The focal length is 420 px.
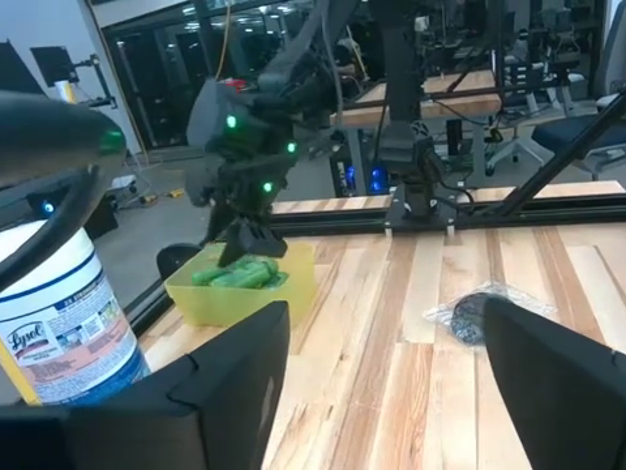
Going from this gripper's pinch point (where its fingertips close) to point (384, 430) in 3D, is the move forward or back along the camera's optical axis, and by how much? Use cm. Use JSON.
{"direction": "forward", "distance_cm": 27.3}

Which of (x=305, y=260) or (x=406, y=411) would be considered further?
(x=305, y=260)

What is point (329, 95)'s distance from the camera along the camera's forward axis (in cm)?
50.8

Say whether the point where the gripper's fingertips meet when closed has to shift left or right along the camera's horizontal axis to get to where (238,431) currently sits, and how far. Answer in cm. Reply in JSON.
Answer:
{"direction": "left", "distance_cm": 3.3}

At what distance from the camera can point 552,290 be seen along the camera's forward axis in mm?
513

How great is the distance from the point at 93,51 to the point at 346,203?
16.621 ft

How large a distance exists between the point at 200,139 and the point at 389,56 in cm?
32.4

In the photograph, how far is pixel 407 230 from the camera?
0.73 m

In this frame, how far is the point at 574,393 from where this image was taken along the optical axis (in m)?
0.07

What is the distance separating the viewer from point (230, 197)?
505mm

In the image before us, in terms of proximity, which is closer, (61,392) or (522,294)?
(61,392)

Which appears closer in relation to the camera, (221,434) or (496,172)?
(221,434)

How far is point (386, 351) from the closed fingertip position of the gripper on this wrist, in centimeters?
39.1

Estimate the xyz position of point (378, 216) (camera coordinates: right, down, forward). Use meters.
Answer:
(0.127, -0.036, 0.802)

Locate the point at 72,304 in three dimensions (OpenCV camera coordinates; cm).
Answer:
(-21.2, 6.2, 39.3)

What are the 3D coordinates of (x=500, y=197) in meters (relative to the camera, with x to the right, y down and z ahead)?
(0.357, -0.071, 0.775)

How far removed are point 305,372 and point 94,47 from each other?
5.48 meters

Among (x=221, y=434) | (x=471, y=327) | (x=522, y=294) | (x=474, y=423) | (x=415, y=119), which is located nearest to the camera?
(x=221, y=434)

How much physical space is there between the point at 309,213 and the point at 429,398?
0.55m

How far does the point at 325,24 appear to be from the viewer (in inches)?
20.24

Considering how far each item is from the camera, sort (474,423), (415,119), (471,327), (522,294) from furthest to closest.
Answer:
(415,119) → (522,294) → (471,327) → (474,423)

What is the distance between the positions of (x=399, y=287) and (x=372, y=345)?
126 mm

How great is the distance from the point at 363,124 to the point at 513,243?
1.49 meters

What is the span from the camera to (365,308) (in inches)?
22.17

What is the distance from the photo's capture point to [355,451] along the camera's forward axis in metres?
0.37

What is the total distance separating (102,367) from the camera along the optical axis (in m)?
0.42

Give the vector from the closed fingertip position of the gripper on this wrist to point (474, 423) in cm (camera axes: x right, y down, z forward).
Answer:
(12.5, 15.0, 25.8)
